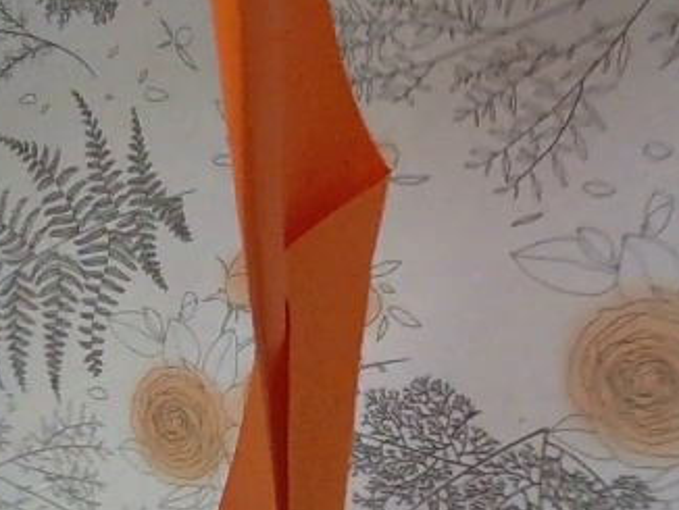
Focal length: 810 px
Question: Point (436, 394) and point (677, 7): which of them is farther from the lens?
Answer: Point (436, 394).

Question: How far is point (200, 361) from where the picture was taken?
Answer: 0.262 metres.

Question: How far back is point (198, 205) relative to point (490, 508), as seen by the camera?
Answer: 0.037 metres.

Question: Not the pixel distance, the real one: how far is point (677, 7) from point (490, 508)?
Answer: 0.134 metres.

